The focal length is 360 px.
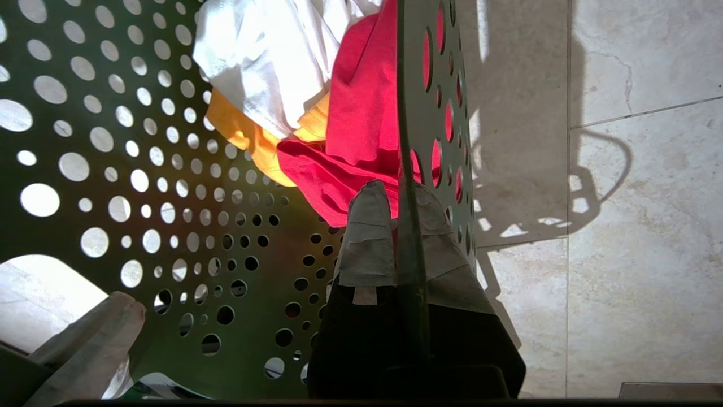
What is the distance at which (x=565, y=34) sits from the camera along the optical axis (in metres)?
0.361

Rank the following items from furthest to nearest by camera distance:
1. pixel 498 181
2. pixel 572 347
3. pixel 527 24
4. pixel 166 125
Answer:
pixel 572 347 > pixel 498 181 > pixel 527 24 > pixel 166 125

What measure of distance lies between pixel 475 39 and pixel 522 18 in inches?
1.83

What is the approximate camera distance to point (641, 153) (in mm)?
436

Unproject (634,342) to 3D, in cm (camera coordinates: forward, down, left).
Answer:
(65.9, 25.3, -49.8)

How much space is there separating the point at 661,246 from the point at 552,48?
14.53 inches

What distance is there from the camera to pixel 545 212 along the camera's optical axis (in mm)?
515

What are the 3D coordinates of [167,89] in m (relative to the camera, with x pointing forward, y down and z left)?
(0.258, -0.082, 0.138)

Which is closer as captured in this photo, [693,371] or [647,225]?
[647,225]

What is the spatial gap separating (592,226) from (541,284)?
13.2 centimetres

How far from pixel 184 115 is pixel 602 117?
0.434m

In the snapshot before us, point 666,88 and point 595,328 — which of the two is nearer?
point 666,88

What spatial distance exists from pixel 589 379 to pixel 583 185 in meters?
0.490

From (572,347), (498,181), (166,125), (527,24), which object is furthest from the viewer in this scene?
(572,347)

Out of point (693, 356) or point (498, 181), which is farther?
point (693, 356)

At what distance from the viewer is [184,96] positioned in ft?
0.889

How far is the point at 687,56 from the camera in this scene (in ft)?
1.176

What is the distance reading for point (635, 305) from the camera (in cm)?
60.5

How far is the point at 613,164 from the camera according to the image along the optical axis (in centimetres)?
45.1

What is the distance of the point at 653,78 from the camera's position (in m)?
0.377

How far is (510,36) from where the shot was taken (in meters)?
0.370

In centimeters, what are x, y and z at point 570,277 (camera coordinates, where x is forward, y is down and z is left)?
(58.7, 11.8, -33.9)

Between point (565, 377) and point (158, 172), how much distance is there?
2.732 feet
